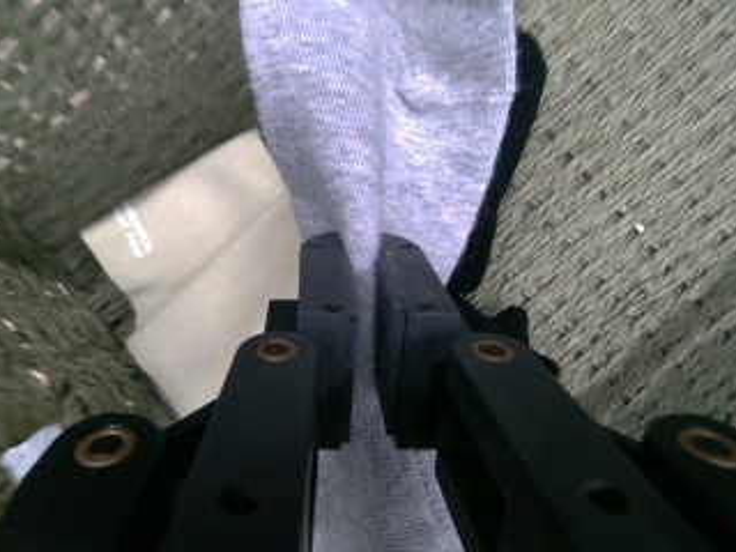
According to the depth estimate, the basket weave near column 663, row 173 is 21 cm from the camera.
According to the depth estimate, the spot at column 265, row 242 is 16 cm from the camera.
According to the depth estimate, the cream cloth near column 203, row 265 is 17 cm from the camera.
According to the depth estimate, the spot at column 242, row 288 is 16 cm from the camera.
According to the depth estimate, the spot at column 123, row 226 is 17 cm from the camera.
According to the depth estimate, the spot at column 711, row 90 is 21 cm from the camera.
